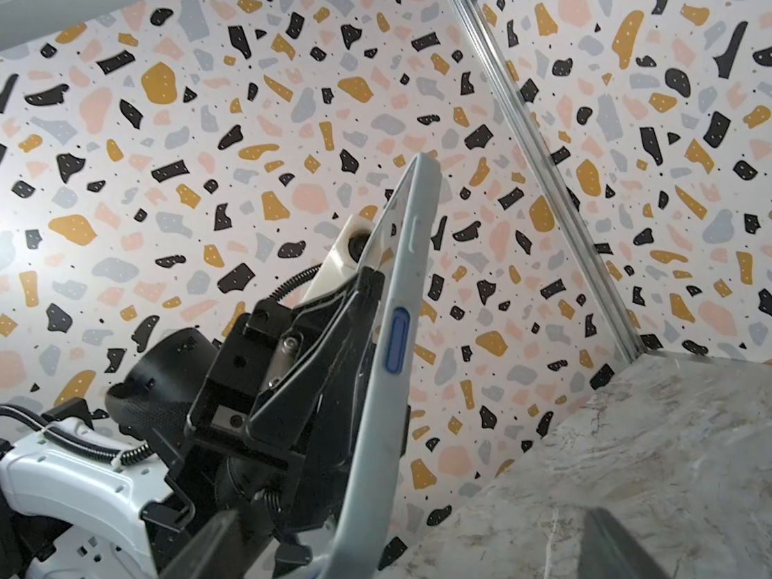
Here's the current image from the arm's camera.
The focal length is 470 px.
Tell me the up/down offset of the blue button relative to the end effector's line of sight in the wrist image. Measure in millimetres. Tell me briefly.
Looks like 14 mm up.
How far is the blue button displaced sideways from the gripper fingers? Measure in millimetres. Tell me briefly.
For the blue button: 5 mm left.
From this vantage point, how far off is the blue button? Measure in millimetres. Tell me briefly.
About 125 mm from the camera.
